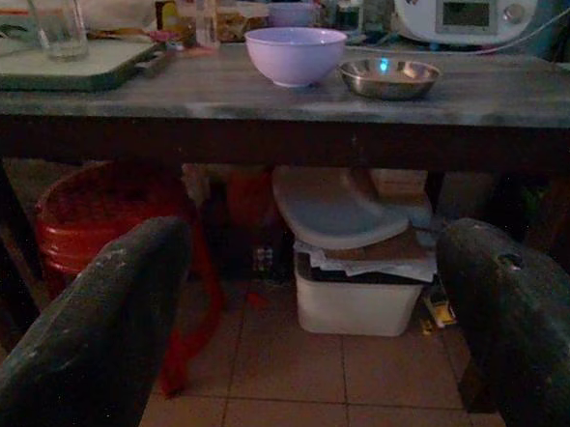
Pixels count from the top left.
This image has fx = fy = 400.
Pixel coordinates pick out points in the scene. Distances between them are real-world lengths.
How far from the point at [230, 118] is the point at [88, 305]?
Roughly 43.9 centimeters in a straight line.
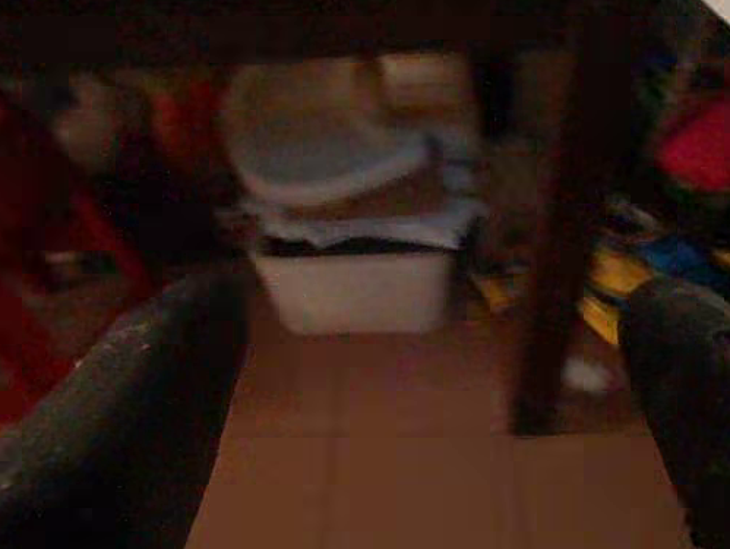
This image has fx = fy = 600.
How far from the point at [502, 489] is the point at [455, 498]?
Roughly 6.8 centimeters in a straight line.
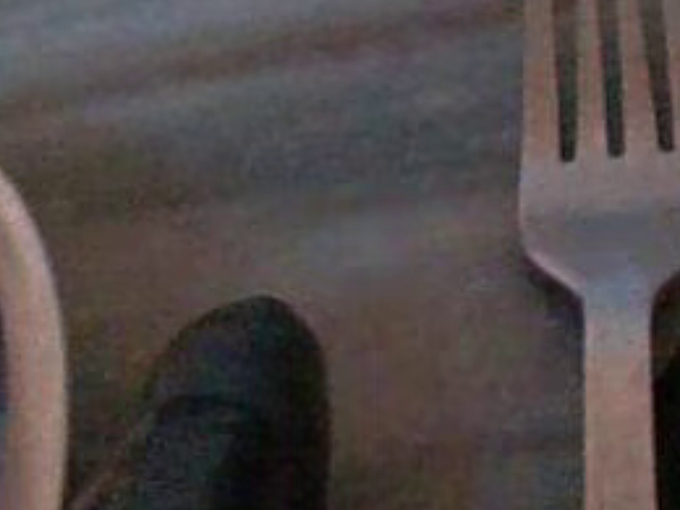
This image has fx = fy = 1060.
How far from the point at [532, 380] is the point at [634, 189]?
Roughly 2.5 centimeters in a straight line.
